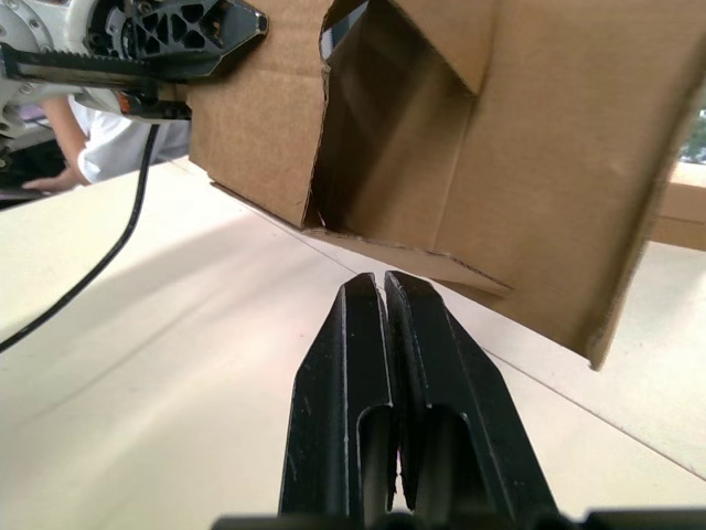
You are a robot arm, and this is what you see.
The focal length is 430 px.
How much further from the camera does the spot at (224, 215) appear to be than the spot at (173, 428), in centimetres? Approximately 22.1 cm.
What's the distance from my viewpoint to the spot at (312, 159), in centimetres? It's roughly 11.4 cm from the lens.
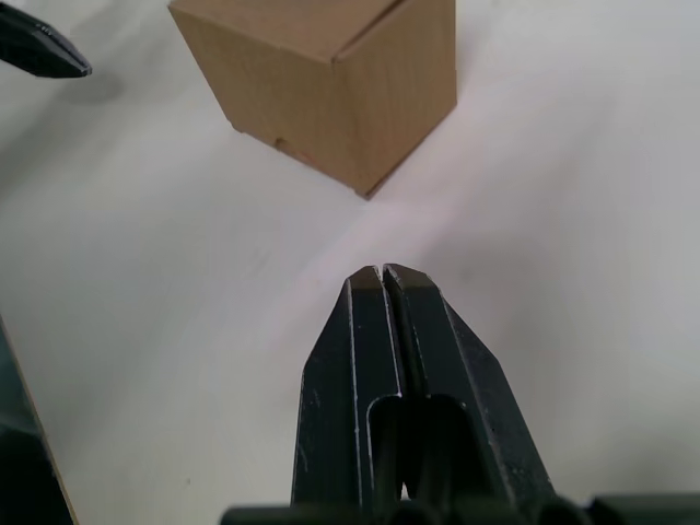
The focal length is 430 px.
How much further from the camera does the spot at (63, 60) appear to be than the spot at (296, 109), in centimetres? Approximately 7.9 cm.
What's the distance from my viewpoint to the spot at (369, 269), in centimetres? It's roughly 9.2 cm from the lens.
